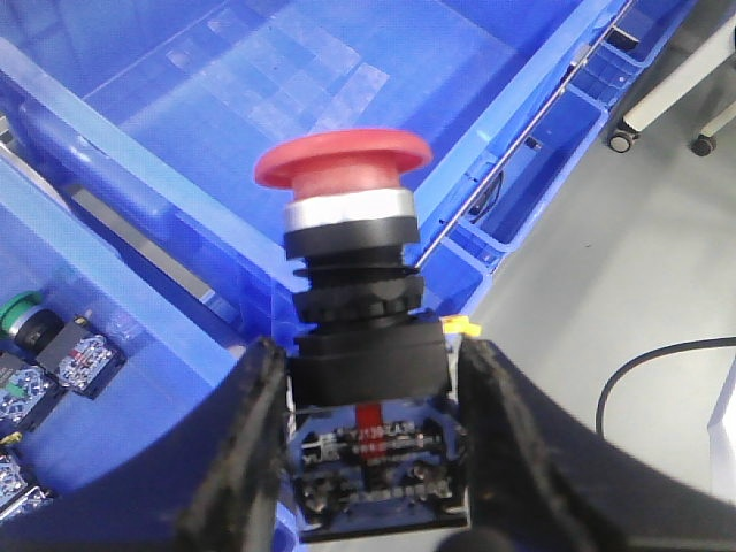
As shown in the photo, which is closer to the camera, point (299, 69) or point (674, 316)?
point (299, 69)

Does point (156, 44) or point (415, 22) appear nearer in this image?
point (156, 44)

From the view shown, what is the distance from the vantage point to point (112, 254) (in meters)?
0.269

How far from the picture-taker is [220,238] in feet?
0.963

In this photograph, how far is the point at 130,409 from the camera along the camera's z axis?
0.380 metres

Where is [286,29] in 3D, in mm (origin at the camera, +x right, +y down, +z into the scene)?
(-82, -223, 570)

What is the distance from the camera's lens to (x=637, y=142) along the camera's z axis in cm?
178.0

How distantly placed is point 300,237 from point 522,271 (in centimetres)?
146.1

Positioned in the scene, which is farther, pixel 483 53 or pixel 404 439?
pixel 483 53

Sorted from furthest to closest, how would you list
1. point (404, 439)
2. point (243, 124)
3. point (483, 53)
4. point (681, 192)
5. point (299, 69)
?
point (681, 192) → point (483, 53) → point (299, 69) → point (243, 124) → point (404, 439)

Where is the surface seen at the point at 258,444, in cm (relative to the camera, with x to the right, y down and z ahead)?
(-1.7, 2.9, 8.6)

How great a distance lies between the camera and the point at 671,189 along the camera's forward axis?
1.704 metres

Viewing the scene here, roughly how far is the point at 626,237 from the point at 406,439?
165.4 centimetres

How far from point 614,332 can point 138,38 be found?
1.321m

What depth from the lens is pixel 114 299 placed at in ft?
0.903

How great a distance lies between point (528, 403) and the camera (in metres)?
0.086

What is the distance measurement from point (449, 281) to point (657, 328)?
751 millimetres

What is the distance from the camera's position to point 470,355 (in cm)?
10.4

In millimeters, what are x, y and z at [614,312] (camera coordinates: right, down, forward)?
(638, 156, 1480)

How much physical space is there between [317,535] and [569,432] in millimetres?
59

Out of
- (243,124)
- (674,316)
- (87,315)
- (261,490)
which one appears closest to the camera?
(261,490)

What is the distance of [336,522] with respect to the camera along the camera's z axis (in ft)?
0.369

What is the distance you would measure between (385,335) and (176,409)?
31.7 centimetres
